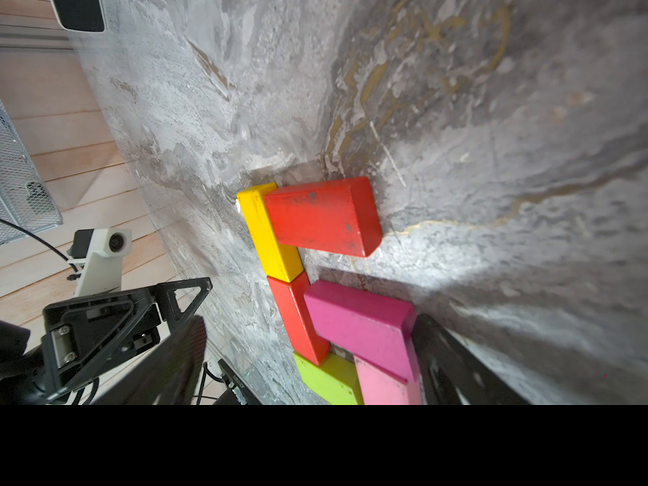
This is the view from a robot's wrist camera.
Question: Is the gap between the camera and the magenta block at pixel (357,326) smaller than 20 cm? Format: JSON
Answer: {"answer": true}

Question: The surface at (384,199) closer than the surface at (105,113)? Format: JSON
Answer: {"answer": true}

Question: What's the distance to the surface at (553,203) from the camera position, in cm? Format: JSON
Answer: {"answer_cm": 6.0}

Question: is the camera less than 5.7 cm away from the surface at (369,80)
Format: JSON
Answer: {"answer": false}

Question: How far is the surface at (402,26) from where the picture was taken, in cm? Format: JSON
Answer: {"answer_cm": 6.9}

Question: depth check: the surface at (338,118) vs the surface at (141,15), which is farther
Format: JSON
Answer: {"answer": "surface at (141,15)"}

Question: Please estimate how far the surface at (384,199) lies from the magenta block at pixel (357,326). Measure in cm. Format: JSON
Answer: {"answer_cm": 6.1}

